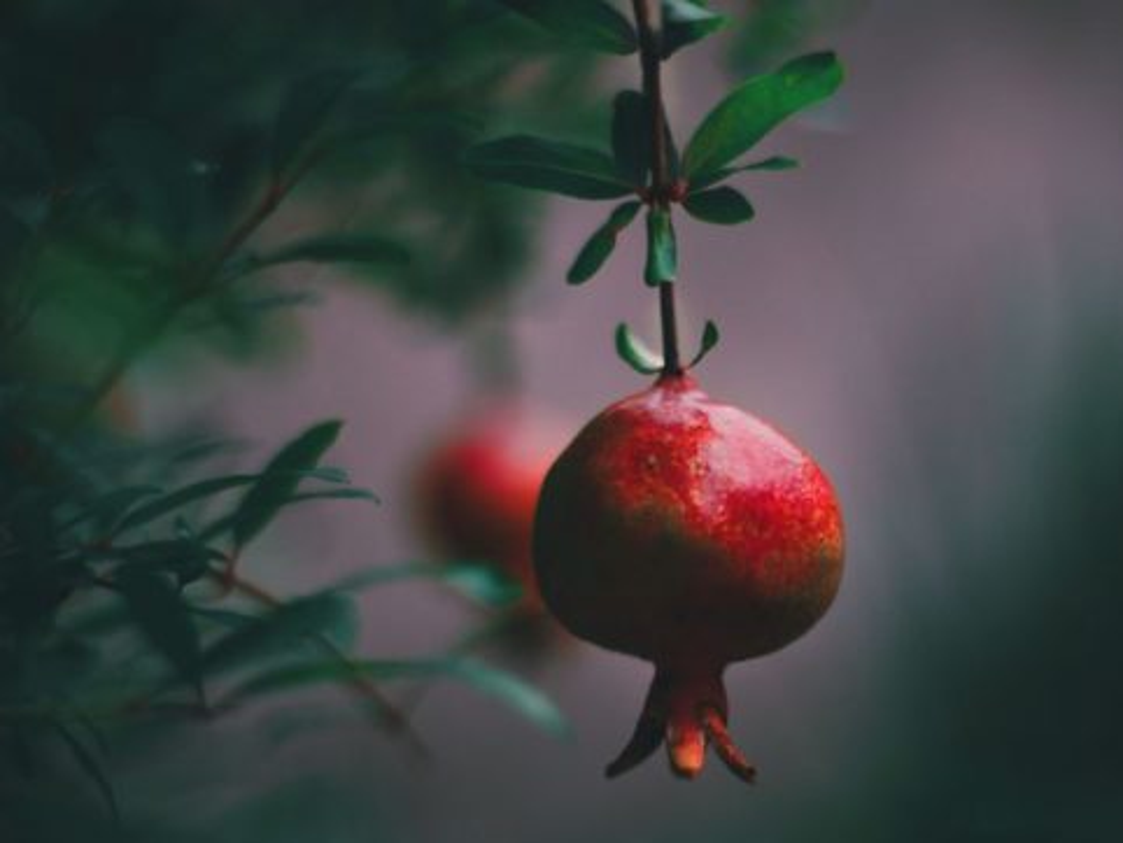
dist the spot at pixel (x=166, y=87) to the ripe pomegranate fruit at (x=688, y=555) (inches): 8
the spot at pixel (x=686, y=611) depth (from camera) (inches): 17
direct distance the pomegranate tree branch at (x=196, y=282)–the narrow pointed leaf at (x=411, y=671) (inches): 4
